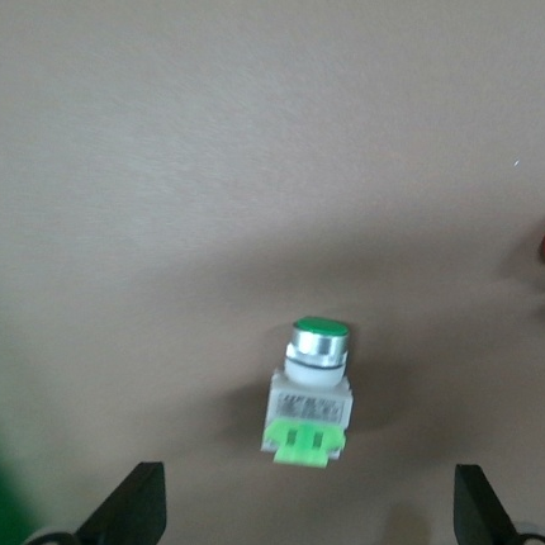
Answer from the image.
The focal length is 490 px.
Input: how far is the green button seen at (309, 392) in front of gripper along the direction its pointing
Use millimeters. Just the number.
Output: 59
